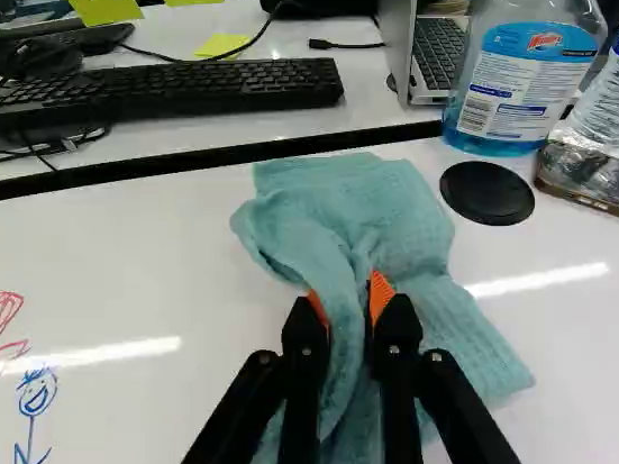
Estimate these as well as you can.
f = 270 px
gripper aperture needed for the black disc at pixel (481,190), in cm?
8.8 cm.
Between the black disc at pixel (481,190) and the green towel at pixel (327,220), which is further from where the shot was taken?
The black disc.
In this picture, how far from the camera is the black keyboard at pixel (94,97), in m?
0.311 m.
